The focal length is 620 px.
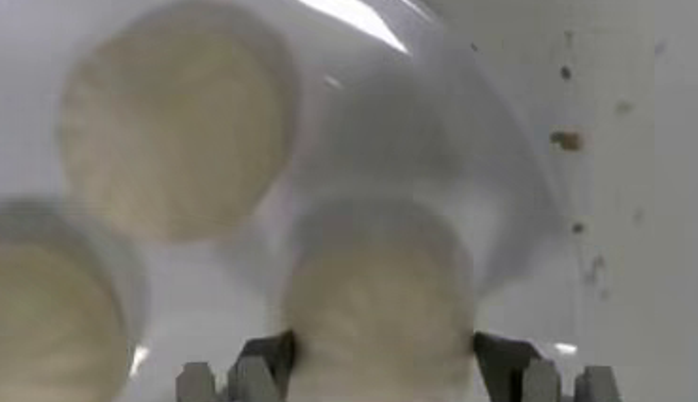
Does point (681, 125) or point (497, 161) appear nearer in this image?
point (497, 161)

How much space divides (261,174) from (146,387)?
9.4 cm

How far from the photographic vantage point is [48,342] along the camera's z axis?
0.203 metres

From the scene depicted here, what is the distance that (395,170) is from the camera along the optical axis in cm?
24.6

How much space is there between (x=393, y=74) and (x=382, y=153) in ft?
0.102

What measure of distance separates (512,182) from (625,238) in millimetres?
72

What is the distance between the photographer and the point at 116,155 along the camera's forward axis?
217 mm

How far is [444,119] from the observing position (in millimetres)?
238

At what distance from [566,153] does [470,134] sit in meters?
0.058

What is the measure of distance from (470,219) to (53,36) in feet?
0.562

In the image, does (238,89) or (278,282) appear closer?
(238,89)

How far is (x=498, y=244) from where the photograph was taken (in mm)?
245

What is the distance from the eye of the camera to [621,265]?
10.66 inches

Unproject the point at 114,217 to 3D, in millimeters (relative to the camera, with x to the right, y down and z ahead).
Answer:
(-85, 6, 225)

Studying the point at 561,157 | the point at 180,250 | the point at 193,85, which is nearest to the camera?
the point at 193,85

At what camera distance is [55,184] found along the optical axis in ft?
0.769

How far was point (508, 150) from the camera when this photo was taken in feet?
0.774

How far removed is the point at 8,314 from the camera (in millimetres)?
202

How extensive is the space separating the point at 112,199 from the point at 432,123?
0.400 ft

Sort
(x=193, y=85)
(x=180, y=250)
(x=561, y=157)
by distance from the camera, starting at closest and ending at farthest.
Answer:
(x=193, y=85) → (x=180, y=250) → (x=561, y=157)

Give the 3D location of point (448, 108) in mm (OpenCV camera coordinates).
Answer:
(38, -35, 236)

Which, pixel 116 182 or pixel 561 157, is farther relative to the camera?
pixel 561 157

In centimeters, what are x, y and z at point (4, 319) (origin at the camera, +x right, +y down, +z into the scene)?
(-11.1, 3.8, 20.1)
